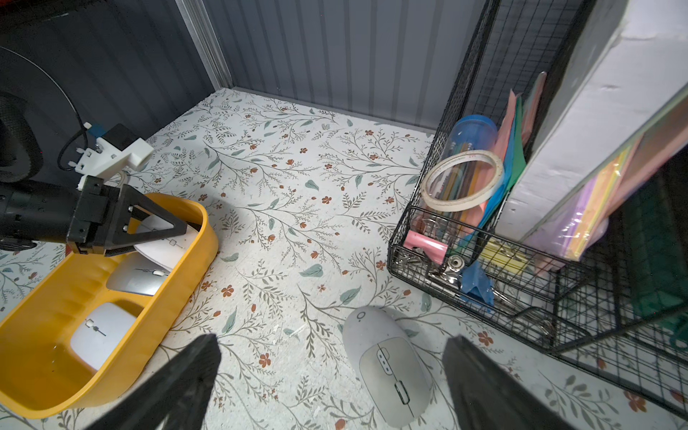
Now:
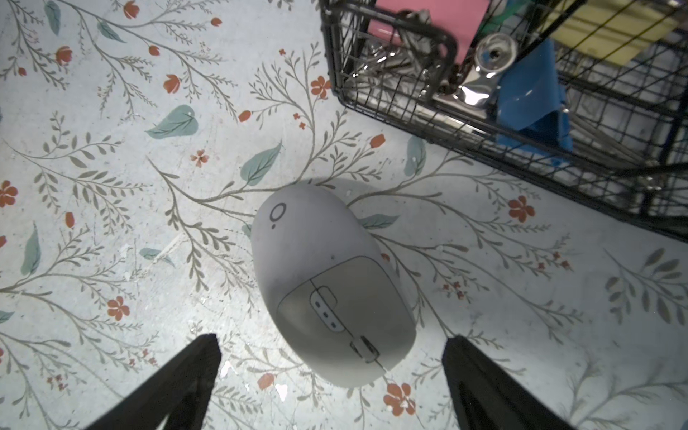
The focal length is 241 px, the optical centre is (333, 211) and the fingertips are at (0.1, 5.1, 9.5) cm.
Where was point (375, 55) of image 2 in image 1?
[405, 257]
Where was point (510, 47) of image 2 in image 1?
[461, 261]
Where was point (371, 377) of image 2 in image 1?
[405, 418]
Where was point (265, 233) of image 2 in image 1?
[354, 324]
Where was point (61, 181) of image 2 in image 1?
[254, 289]
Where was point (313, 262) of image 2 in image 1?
[379, 336]
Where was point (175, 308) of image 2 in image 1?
[295, 365]
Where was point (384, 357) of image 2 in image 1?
[412, 403]
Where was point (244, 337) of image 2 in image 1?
[330, 391]
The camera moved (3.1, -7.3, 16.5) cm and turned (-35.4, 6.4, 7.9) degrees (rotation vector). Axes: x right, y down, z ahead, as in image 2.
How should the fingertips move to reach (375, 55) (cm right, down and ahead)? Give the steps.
In image 1: (405, 257)
Lens distortion: small, but non-square pixels can throw off triangulation
Depth ≈ 12.2 cm
Right of the camera ≈ 2.1 cm
Down from the camera ≈ -7.3 cm
From the fingertips = (right, down, depth) − fingertips = (2.1, -7.3, 12.2) − (0.1, 5.1, 9.5) = (2.0, -12.4, 2.7) cm
If I closed now, would that point be between the fingertips? no
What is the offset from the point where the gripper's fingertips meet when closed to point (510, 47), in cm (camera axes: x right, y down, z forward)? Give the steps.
In image 1: (461, 261)
Lens distortion: small
Without the rotation = (461, 261) rotated by (35.4, -6.4, -7.9) degrees = (432, 89)
Shift in x = 432 − 510 = -78 px
Pixels from centre = 432 − 333 = 99 px
Depth = (focal length × move right − pixels from centre × move ahead) ÷ shift = (241 × 3.1 − 99 × 16.5) ÷ (-78) = (747.1 − 1633.5) ÷ (-78) = -886.4 ÷ (-78) = 11.4 cm
Right of the camera ≈ 8.4 cm
Down from the camera ≈ -7.3 cm
From the fingertips = (right, down, depth) − fingertips = (8.4, -7.3, 11.4) − (0.1, 5.1, 9.5) = (8.3, -12.4, 1.9) cm
If I closed now, would that point be between the fingertips? no
